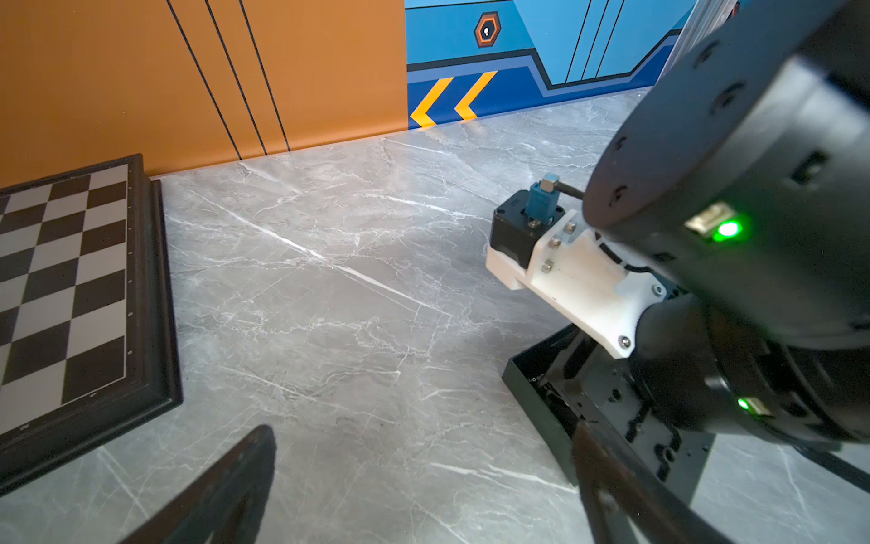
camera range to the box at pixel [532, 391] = 21.5 centimeters.
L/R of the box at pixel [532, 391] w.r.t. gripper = Right.
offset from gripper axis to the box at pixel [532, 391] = 7.5 centimeters to the right; 8.3 centimeters down.
